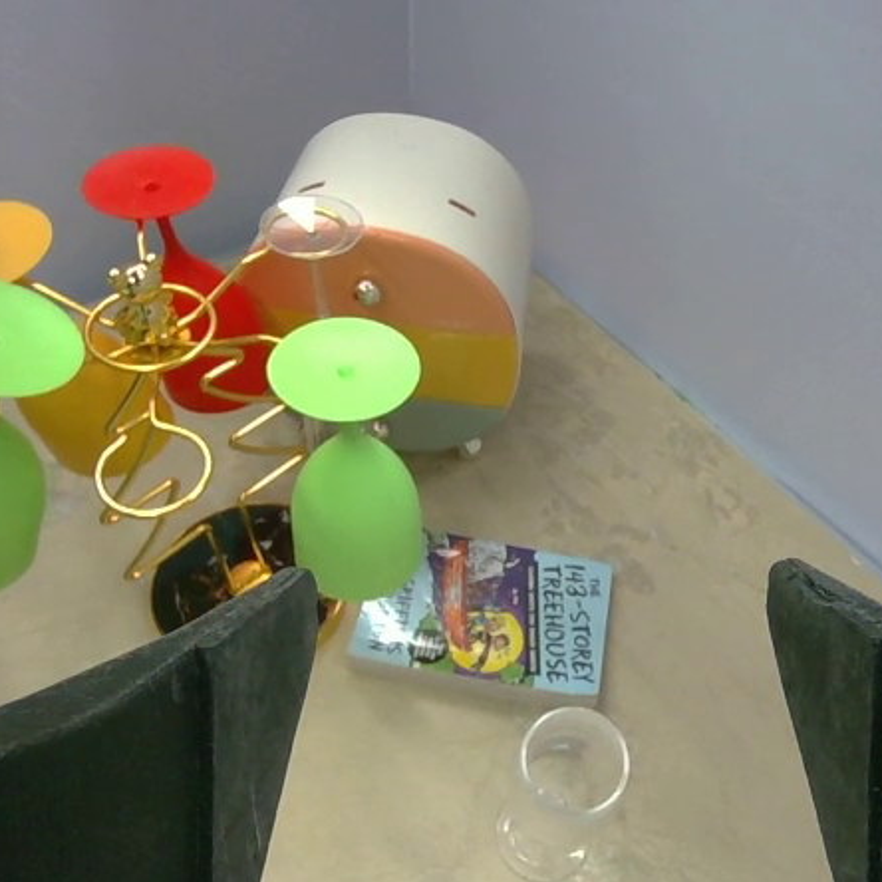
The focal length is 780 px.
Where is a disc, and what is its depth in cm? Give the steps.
Location: (342, 368)
Edge pixels: (267, 370), (420, 370)
Size in the image = 420 - 267 = 153 px
Actual size ≈ 7.5 cm
Distance = focal length × actual size / size in the image = 780 × 7.5 / 153 = 38.2 cm
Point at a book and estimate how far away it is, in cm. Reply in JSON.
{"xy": [505, 620], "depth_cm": 63.6}
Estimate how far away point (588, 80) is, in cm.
75.1
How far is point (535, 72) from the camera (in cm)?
79.8
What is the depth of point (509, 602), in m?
0.646
